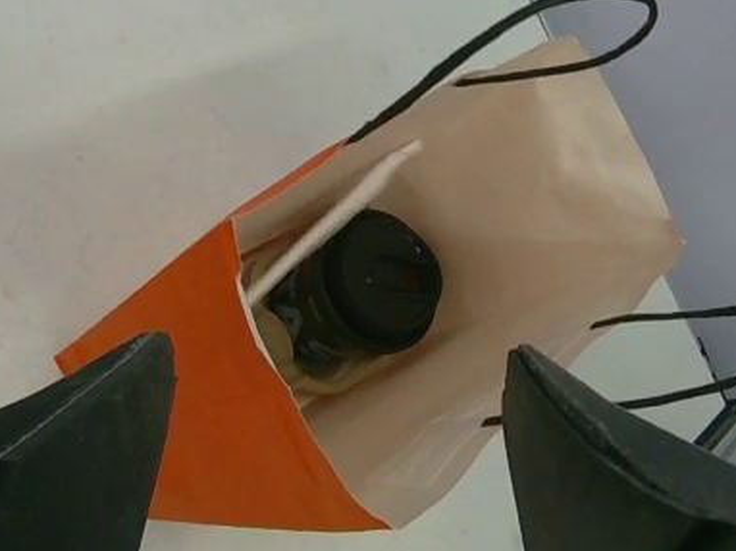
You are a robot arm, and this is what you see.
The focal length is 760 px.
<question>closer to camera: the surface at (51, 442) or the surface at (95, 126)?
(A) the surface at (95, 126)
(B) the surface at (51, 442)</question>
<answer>B</answer>
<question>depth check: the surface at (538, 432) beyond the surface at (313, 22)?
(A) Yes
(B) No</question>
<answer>B</answer>
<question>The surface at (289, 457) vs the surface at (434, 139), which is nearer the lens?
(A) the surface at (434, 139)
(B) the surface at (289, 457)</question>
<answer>B</answer>
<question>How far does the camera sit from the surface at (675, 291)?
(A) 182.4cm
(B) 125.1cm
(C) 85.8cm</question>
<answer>C</answer>
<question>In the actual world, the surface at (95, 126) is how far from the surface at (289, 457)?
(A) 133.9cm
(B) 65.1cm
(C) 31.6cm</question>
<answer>C</answer>
